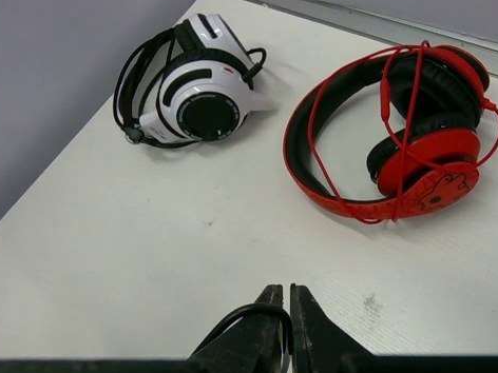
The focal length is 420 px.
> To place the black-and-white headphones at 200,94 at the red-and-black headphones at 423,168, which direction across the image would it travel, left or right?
right
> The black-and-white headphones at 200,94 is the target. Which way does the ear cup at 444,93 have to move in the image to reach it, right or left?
left
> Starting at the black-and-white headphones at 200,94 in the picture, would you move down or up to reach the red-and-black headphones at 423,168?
down
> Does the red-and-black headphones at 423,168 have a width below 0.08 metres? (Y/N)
N
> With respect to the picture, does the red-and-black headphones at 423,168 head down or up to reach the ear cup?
up
